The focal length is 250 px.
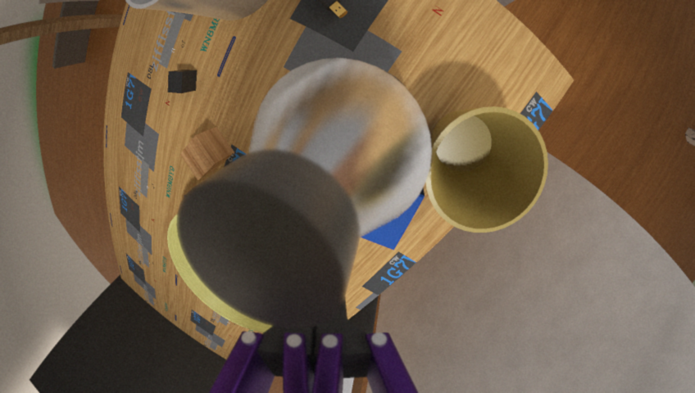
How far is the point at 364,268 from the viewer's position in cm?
28.2

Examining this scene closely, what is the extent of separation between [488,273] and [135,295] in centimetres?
97.7

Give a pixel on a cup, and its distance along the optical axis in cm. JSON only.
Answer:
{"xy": [485, 168], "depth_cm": 19.3}

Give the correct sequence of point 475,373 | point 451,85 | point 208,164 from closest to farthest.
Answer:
point 451,85 → point 208,164 → point 475,373

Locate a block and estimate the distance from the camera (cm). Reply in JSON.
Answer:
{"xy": [182, 81], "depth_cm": 19.6}

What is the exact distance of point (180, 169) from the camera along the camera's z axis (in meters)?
0.272

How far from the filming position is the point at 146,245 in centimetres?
37.3

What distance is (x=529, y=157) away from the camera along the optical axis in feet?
0.452

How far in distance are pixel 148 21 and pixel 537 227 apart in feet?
2.701

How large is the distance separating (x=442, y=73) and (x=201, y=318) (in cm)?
60.0

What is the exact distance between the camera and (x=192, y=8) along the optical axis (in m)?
0.123

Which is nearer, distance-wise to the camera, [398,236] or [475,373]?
[398,236]

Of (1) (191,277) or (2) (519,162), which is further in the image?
(1) (191,277)

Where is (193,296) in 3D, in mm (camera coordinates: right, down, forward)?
(-303, 197, 409)

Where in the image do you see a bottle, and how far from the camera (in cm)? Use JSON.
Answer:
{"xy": [292, 207], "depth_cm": 2.9}

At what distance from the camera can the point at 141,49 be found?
0.673 ft

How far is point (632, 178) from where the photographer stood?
80.5 centimetres

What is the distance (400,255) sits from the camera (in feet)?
0.866

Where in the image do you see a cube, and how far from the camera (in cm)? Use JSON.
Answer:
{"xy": [206, 152], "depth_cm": 21.2}

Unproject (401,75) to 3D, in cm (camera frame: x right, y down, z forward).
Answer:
(4.3, -9.7, 18.5)

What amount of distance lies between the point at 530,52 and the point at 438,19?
0.274 feet
